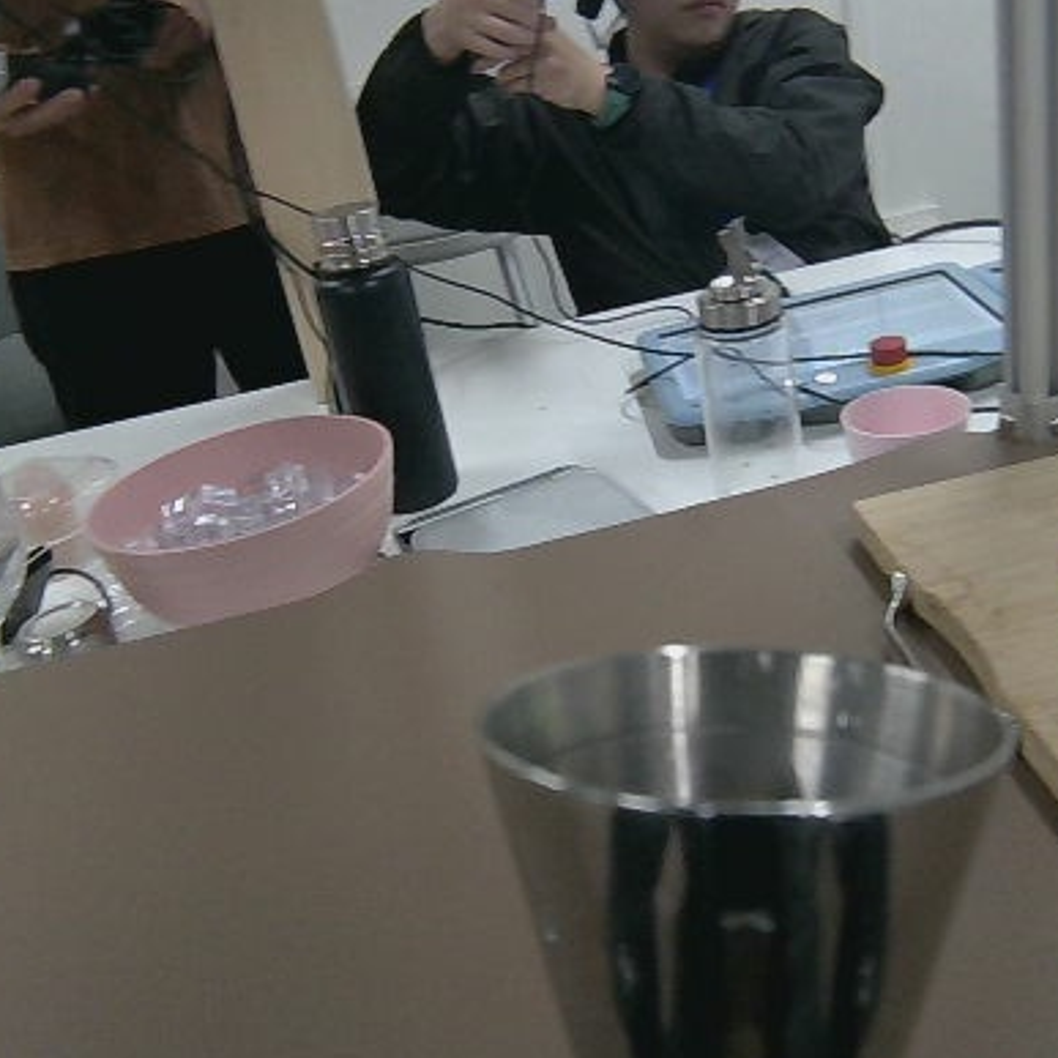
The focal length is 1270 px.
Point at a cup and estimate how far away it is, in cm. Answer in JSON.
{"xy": [742, 824], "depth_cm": 13.2}
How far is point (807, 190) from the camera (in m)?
1.433
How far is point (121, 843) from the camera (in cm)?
48.9
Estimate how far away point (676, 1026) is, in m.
0.141
